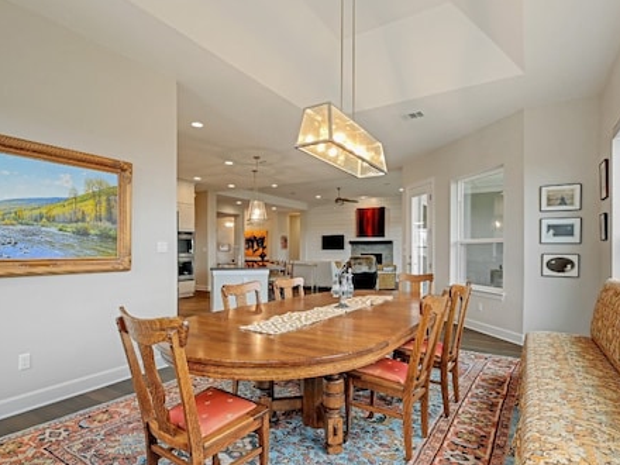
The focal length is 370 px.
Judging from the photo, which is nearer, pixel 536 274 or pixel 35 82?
pixel 35 82

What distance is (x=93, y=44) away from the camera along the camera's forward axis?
9.76 ft

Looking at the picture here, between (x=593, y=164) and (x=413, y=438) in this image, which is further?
(x=593, y=164)

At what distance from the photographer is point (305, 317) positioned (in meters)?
2.36

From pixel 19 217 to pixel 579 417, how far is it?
3.37 meters

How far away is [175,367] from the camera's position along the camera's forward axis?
131 centimetres

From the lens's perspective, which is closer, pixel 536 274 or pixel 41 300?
pixel 41 300

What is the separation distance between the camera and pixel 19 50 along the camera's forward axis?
2574 mm

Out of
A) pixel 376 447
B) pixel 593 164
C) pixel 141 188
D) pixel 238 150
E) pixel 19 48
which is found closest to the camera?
pixel 376 447

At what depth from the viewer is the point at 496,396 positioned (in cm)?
273

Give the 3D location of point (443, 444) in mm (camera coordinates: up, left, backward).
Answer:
(-1227, -769, -2077)

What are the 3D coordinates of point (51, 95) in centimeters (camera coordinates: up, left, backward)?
(99, 187, -273)

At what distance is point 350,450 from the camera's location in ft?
6.57

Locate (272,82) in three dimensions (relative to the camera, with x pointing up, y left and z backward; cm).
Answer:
(144, 36, -365)

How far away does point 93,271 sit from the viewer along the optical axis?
2923 mm

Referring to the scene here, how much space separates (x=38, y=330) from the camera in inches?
103

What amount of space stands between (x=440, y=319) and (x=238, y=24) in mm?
2847

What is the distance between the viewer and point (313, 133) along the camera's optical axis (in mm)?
2610

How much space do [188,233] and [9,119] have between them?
627 centimetres

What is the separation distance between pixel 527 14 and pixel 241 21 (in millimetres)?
2221

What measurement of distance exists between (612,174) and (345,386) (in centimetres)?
311

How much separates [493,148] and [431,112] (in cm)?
104

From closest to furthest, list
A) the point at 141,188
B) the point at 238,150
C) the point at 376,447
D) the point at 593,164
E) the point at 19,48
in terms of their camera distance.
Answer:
the point at 376,447
the point at 19,48
the point at 141,188
the point at 593,164
the point at 238,150
